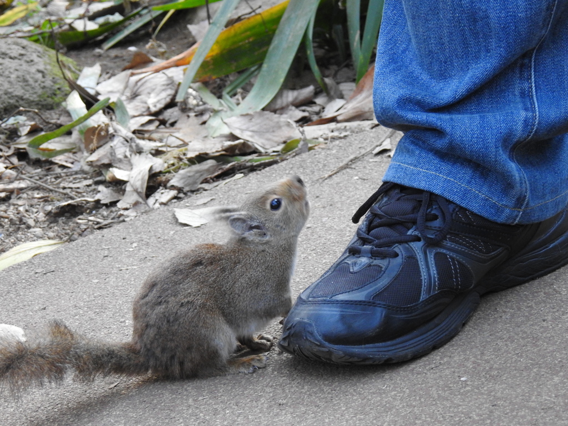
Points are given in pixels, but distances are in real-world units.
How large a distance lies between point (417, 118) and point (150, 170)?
7.75ft

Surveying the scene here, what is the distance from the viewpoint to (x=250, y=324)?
2.33 m

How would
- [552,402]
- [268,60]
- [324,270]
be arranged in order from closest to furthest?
[552,402]
[324,270]
[268,60]

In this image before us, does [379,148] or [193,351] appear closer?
[193,351]

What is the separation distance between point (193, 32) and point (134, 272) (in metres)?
3.45

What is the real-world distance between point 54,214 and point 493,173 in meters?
2.87

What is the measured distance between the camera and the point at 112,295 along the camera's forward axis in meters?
2.80

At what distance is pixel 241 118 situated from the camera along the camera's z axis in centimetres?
440

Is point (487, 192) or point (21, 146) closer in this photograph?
point (487, 192)

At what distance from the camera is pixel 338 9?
530cm

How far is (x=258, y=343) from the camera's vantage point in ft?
7.71

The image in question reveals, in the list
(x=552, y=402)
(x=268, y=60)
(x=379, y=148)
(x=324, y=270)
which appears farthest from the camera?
(x=268, y=60)

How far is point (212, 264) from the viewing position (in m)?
2.28

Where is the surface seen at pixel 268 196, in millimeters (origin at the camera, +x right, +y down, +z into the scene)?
(-63, -67, 2584)

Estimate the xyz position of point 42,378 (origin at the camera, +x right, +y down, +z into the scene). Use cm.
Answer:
(-73, 50, 191)

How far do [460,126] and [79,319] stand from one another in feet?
5.58

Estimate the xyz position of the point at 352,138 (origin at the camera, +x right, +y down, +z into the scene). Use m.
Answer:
(0.45, -0.49, 4.11)

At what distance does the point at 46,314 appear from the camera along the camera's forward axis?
2.73 m

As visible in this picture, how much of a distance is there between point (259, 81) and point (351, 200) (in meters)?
1.71

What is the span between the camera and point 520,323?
6.68ft

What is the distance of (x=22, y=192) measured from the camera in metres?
4.25

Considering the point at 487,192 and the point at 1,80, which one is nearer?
the point at 487,192

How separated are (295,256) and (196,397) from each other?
0.75 meters
